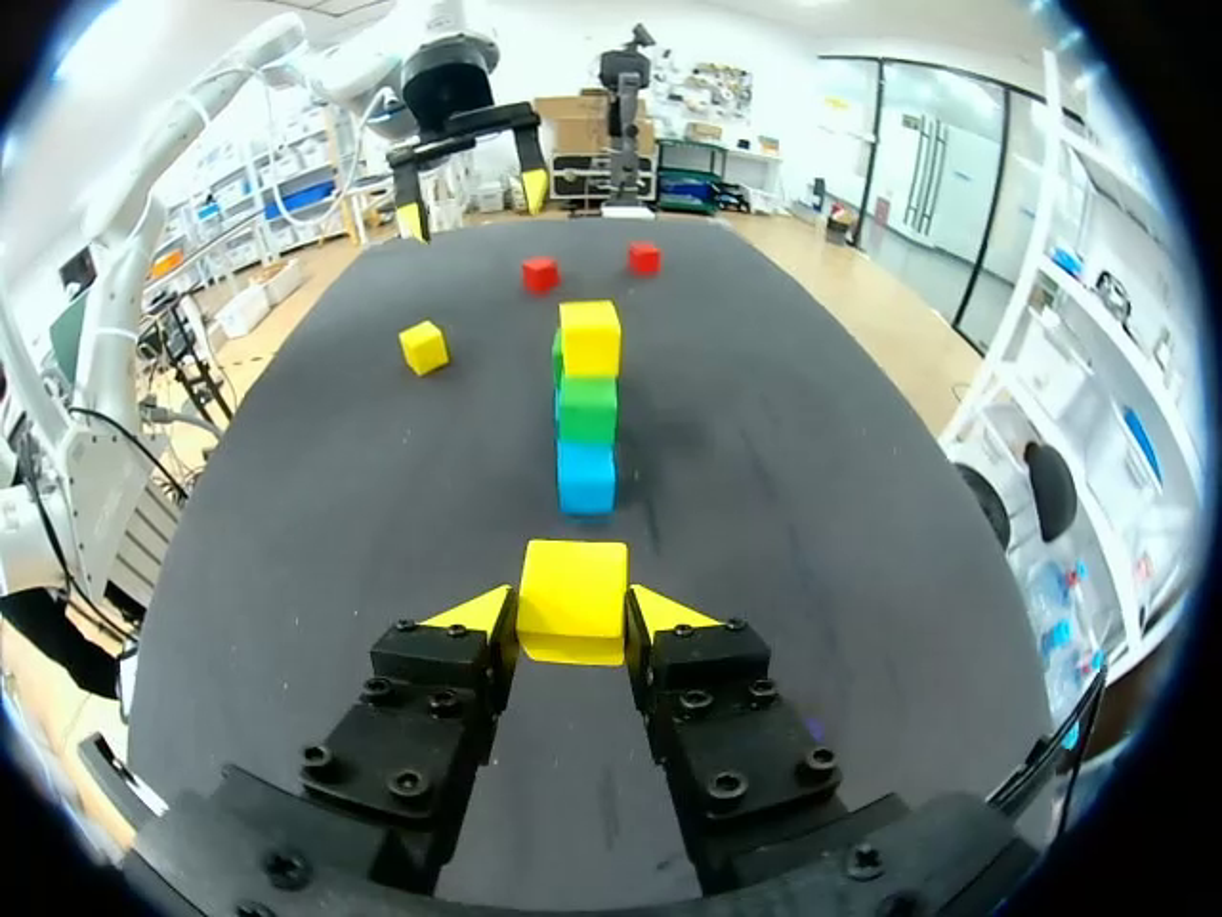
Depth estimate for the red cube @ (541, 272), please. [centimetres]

About 41.0 cm from the camera.

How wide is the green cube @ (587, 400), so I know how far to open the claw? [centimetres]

Around 3.1 cm, I'd say.

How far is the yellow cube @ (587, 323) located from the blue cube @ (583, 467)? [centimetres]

About 7.6 cm apart.

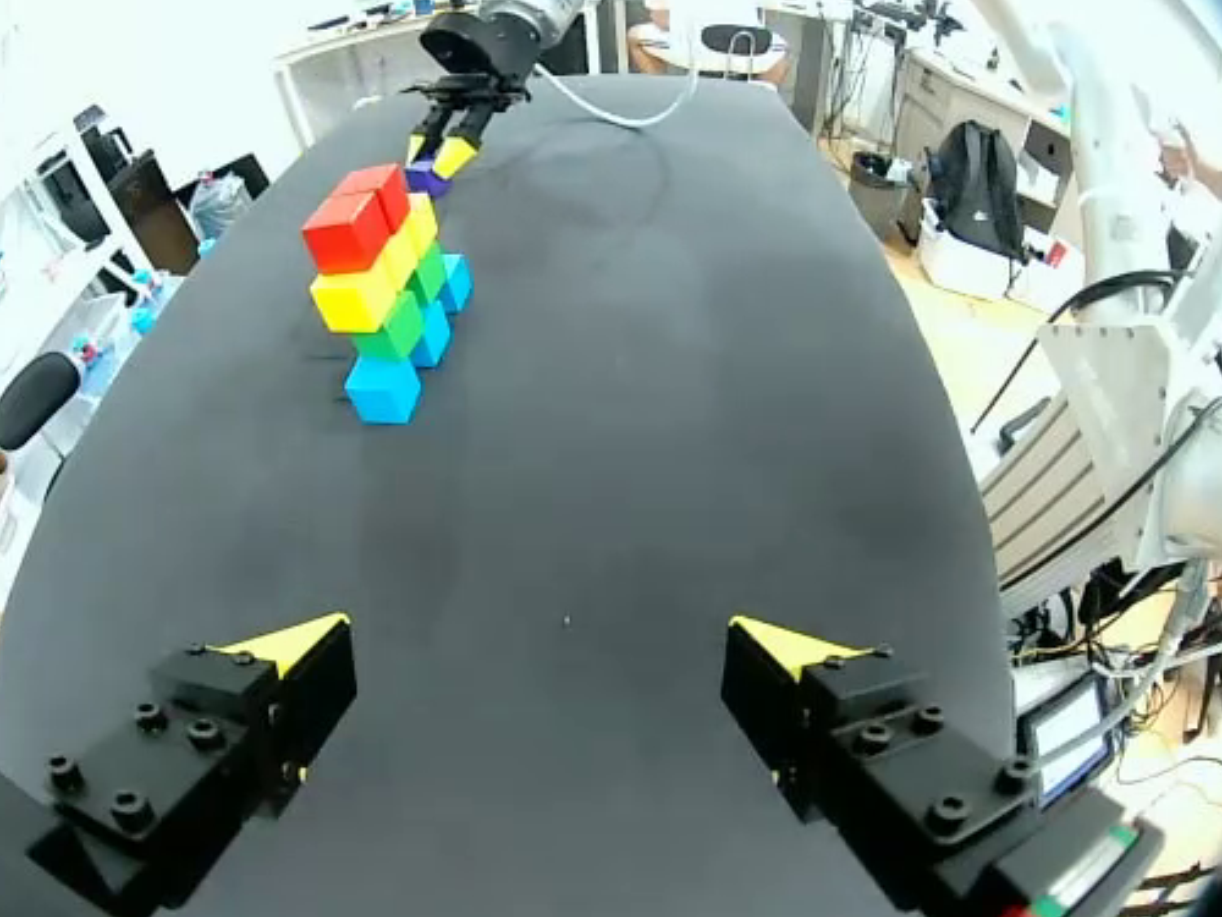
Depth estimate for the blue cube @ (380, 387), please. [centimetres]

About 27.1 cm from the camera.

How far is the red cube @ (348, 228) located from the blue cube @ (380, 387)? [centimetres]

About 9.0 cm apart.

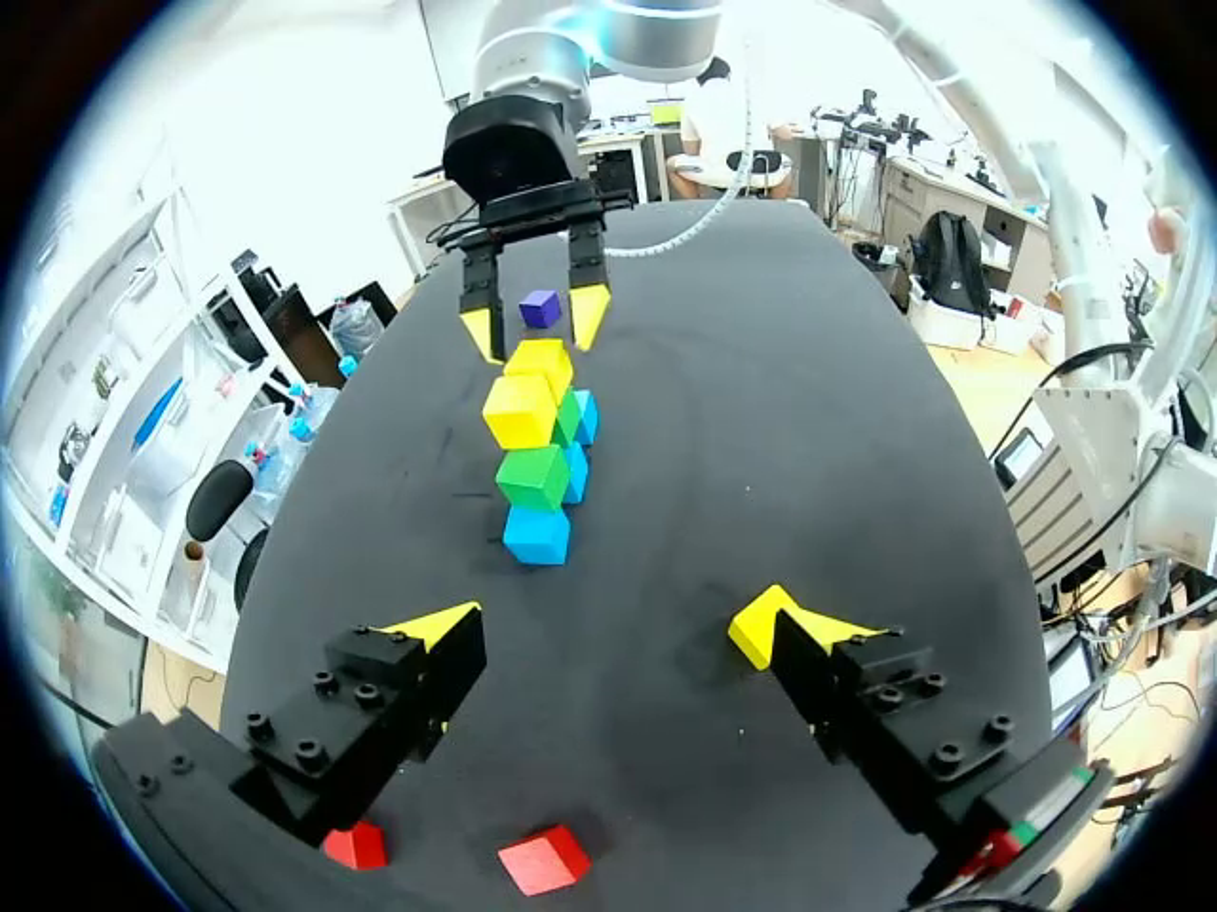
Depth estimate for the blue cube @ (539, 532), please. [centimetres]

About 22.4 cm from the camera.

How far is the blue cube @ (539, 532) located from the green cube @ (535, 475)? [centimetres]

About 3.5 cm apart.

